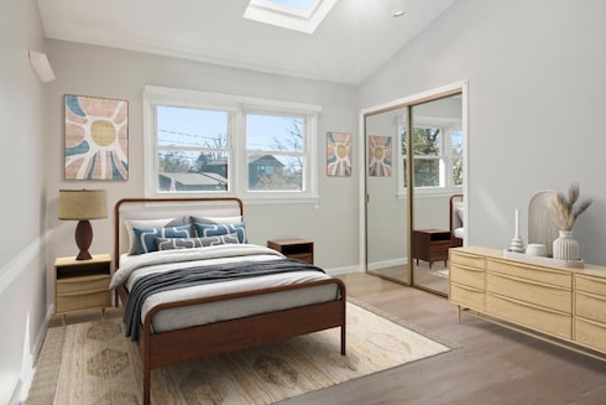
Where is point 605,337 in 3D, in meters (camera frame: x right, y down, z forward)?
(1.92, 0.86, 2.46)

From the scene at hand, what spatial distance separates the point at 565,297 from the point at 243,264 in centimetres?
232

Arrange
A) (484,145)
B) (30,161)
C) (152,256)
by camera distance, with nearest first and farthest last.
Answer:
(30,161), (152,256), (484,145)

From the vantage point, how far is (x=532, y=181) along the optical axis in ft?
10.7

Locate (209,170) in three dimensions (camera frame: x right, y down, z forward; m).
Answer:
(-1.15, -0.39, 4.16)

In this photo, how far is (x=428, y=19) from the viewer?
4021 millimetres

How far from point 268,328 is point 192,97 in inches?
109

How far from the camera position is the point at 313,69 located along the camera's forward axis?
4569mm

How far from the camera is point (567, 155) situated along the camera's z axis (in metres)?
3.05

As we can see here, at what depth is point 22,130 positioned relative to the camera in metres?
2.14

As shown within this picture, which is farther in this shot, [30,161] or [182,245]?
[182,245]

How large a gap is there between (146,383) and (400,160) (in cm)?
368

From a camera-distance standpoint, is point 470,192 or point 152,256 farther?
point 470,192

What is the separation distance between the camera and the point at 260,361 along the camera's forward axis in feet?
8.31

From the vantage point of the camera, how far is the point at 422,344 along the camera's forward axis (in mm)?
2879

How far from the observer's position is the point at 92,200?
2983mm

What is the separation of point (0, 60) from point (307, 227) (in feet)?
12.1

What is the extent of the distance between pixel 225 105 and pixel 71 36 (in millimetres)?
1695

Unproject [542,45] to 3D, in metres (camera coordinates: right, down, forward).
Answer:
(2.03, -1.35, 3.16)

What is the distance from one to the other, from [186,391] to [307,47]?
3718 millimetres

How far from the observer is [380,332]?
3089 mm

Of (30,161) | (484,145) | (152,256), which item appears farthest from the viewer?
(484,145)
